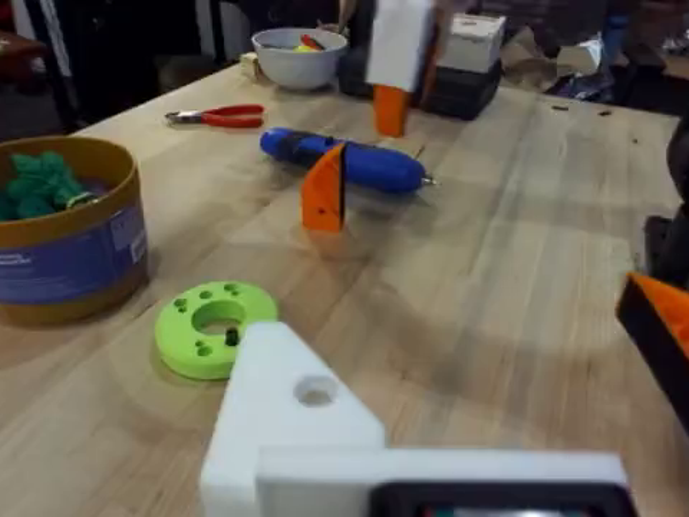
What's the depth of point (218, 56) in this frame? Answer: About 3.088 m
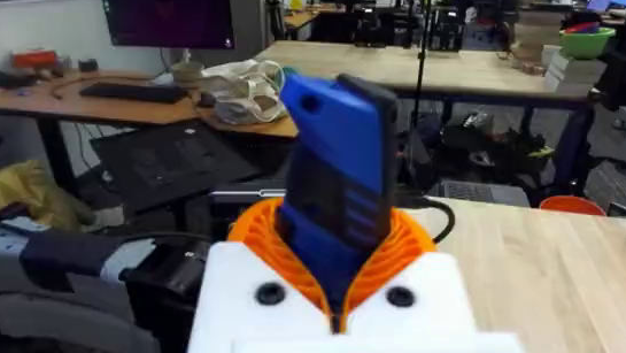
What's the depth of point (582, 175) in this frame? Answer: About 1.918 m
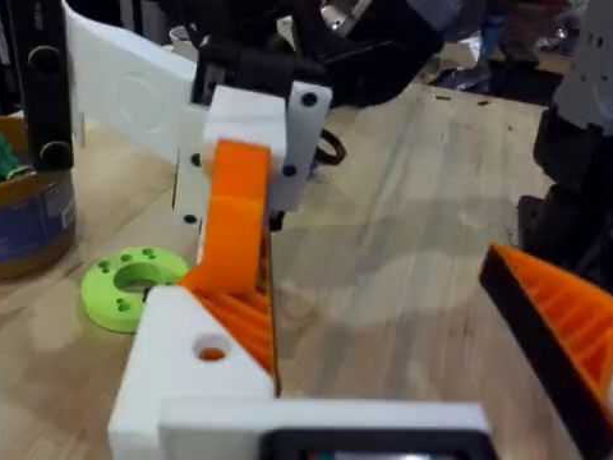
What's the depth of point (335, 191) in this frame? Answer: About 0.568 m
